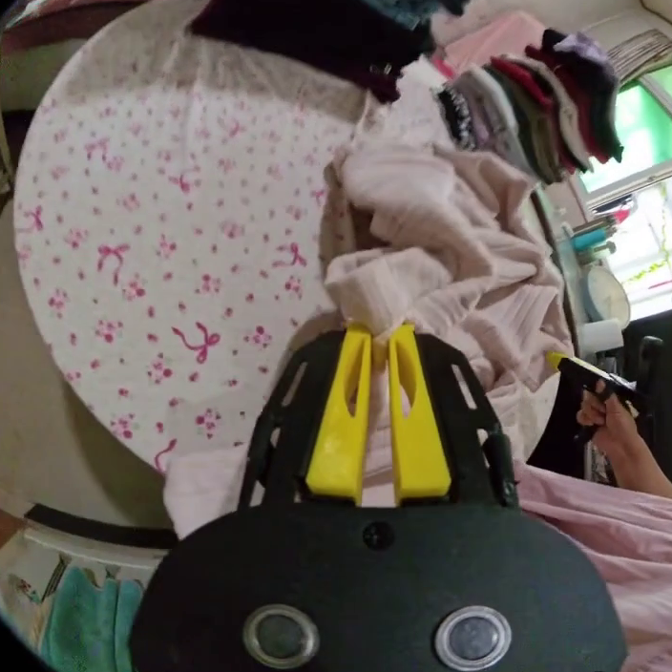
Tell me which of the spot at pixel (284, 212) and the spot at pixel (180, 354) is more distant from the lens. Format: JSON
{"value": "spot at pixel (284, 212)"}
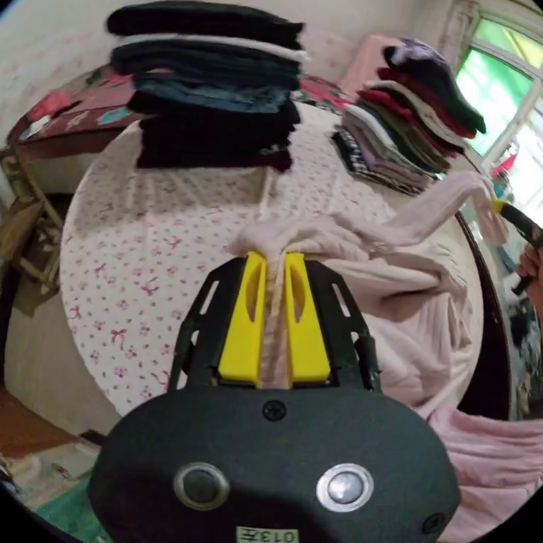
Tell me which of the spot at pixel (436, 150) and the spot at pixel (318, 81) is more distant from the lens. Format: JSON
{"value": "spot at pixel (318, 81)"}
